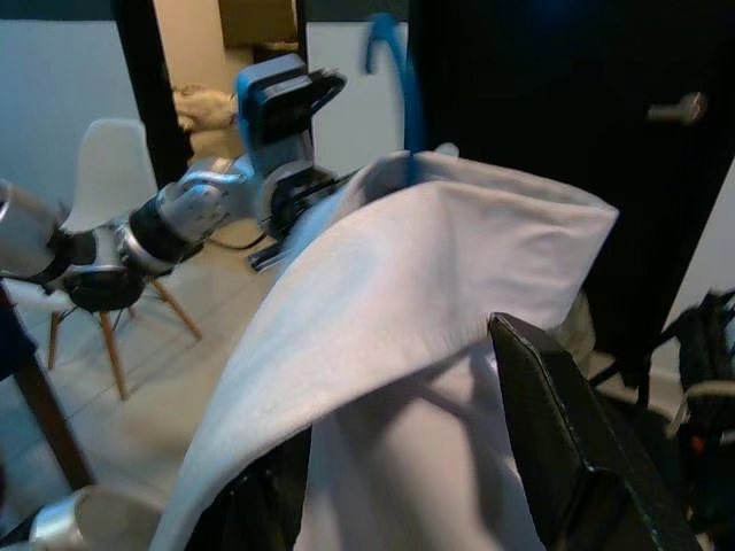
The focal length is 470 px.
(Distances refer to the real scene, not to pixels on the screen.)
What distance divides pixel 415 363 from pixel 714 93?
1161 millimetres

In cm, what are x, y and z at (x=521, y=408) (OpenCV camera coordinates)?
(2.8, 2.6, 8.4)

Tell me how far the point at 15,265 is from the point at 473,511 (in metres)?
0.403

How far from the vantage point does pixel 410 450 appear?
0.340ft

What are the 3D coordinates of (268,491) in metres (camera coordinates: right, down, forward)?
(-0.015, 0.034, 0.068)

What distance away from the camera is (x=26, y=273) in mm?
374

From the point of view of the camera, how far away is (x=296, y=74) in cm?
31.3

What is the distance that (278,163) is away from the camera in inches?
13.76

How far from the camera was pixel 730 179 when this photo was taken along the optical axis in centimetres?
94.2

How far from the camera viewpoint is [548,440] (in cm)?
7.4

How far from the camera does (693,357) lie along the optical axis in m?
0.644

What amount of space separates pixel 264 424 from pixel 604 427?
0.170 ft

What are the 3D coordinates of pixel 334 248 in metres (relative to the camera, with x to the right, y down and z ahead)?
(-0.007, -0.004, 0.098)

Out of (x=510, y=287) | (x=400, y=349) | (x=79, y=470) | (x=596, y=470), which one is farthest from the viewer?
(x=79, y=470)

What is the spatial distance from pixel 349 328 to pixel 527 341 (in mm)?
34

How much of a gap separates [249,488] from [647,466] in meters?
0.057

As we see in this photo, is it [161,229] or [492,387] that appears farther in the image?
[161,229]

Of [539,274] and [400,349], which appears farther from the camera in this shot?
[539,274]

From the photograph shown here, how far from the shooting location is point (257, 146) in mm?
333

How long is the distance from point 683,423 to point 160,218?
681mm

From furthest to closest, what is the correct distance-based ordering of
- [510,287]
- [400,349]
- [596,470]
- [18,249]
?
[18,249] > [510,287] > [400,349] > [596,470]

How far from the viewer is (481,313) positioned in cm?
11.4

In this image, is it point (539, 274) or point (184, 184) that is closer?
point (539, 274)
